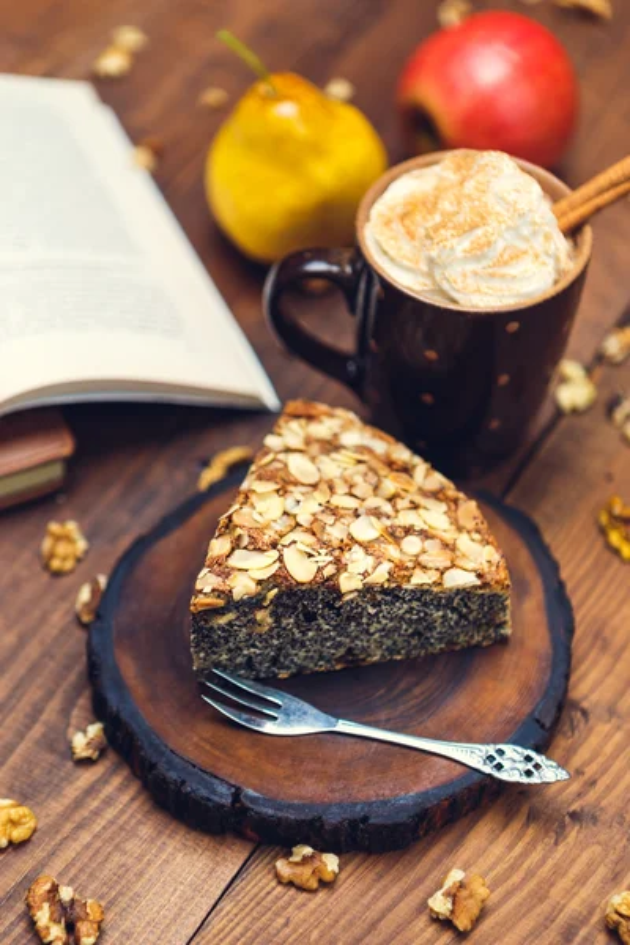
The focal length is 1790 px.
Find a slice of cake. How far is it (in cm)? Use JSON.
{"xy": [345, 558], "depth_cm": 63.9}
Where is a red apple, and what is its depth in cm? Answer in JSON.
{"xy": [492, 88], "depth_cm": 78.3}
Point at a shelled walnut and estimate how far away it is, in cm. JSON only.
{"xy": [63, 914], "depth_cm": 62.0}
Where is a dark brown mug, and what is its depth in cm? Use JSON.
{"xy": [435, 345], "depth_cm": 66.4}
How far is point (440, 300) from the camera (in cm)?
65.6
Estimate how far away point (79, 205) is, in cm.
77.2
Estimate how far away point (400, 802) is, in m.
0.625
